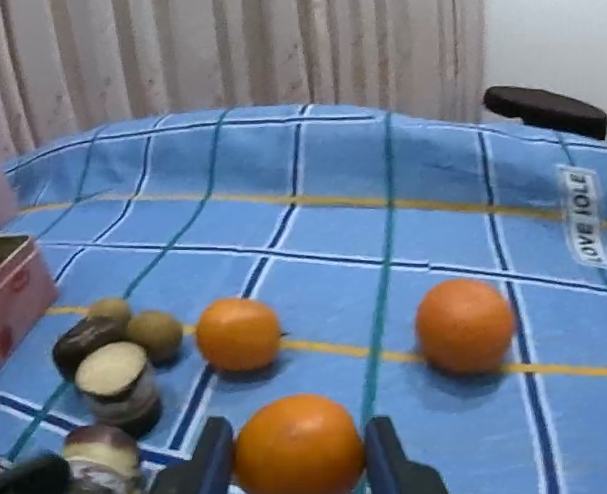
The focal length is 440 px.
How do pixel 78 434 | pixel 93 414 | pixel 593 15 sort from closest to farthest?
pixel 78 434
pixel 93 414
pixel 593 15

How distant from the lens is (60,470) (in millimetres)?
99

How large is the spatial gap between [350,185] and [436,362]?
0.190m

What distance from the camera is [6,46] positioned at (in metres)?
0.771

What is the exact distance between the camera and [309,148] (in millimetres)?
360

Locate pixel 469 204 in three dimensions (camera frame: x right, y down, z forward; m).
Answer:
(0.125, -0.035, 0.315)

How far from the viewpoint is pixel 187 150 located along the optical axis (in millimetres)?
396

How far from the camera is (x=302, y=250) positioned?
0.943 ft

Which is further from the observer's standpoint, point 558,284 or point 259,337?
point 558,284

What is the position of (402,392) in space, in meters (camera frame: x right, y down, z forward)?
(0.044, 0.062, 0.178)

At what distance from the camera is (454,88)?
211.8cm

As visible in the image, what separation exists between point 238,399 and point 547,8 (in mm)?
2557

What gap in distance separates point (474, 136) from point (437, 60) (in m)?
1.874

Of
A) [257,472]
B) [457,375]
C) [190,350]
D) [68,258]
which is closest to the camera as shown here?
[257,472]

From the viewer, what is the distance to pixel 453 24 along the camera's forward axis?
1.931 meters

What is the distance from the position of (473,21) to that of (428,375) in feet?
7.872

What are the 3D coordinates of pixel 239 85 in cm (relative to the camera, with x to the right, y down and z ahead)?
(-19.8, -51.9, 131.5)

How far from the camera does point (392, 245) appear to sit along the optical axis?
28.7 centimetres

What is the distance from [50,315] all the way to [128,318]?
7.5 cm

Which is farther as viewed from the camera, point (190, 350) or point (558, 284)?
point (558, 284)

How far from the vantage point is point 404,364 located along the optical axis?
193 millimetres

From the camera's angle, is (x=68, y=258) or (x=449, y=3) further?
(x=449, y=3)
